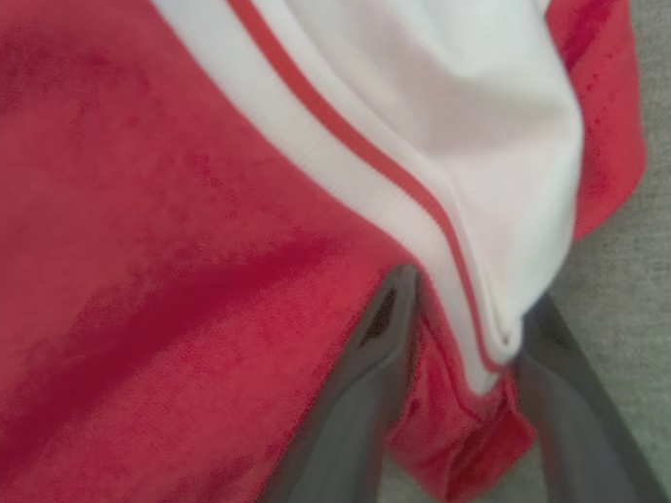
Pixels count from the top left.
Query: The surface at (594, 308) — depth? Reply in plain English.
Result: Around 85 mm.
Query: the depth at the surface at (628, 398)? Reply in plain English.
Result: The camera is 79 mm from the surface at (628, 398).
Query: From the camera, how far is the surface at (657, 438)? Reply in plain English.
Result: It's about 75 mm away.
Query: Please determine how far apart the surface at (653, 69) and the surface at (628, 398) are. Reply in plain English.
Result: Around 69 mm.
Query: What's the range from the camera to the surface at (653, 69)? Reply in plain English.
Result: Approximately 90 mm.
